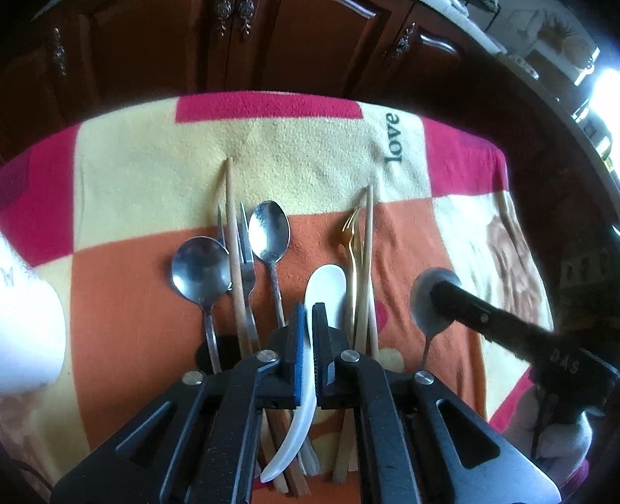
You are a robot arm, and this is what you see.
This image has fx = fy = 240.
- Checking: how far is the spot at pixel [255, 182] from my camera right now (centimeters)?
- ~17.4 cm
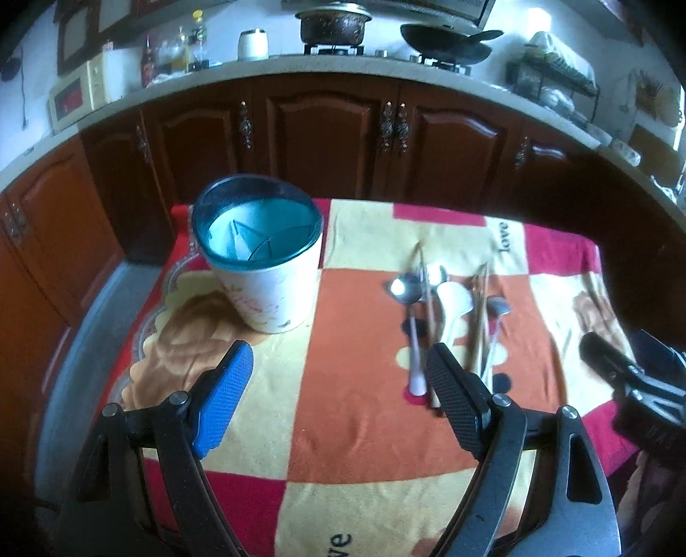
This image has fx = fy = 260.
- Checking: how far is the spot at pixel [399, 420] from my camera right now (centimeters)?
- ~22.6 cm
